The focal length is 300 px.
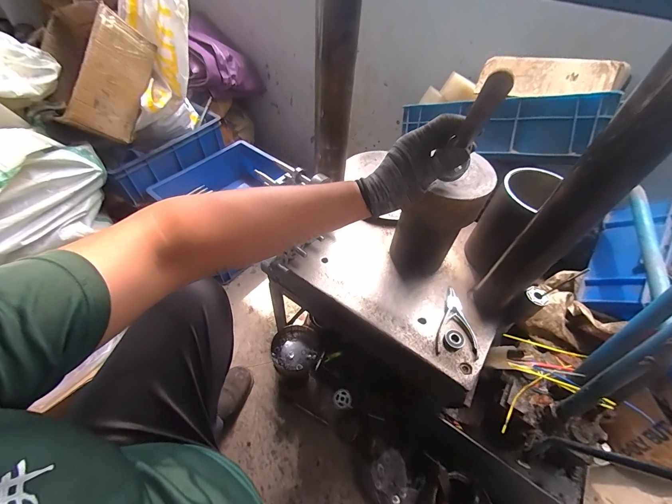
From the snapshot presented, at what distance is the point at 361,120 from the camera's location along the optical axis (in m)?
1.193

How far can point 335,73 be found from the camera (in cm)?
46.6

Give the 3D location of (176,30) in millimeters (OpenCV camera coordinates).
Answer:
(-424, -589, 807)

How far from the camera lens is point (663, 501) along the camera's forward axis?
0.782m

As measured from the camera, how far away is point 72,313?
242 mm

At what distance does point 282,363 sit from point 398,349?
1.161 feet

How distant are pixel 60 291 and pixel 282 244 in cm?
21.3

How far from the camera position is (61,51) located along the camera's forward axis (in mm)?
883

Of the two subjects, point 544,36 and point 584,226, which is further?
point 544,36

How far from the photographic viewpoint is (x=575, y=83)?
61.1 cm

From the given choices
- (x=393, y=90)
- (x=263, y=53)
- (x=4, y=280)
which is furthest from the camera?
(x=263, y=53)

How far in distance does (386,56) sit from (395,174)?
778mm

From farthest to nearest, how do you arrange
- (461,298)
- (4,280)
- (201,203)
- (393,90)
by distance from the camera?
1. (393,90)
2. (461,298)
3. (201,203)
4. (4,280)

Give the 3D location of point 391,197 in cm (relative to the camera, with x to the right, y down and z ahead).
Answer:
(7.1, -6.9, 38.6)

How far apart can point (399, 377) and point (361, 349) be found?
0.136 meters

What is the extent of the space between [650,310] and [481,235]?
26.3 centimetres

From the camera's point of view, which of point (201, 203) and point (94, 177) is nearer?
point (201, 203)

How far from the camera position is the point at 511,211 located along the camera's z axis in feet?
1.740

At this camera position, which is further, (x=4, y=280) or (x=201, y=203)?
(x=201, y=203)

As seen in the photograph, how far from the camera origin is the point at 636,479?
2.580 feet

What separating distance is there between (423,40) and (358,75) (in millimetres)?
228

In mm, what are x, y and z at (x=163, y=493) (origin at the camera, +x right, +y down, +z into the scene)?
(-174, 243, 306)

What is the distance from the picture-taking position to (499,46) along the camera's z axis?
0.881m
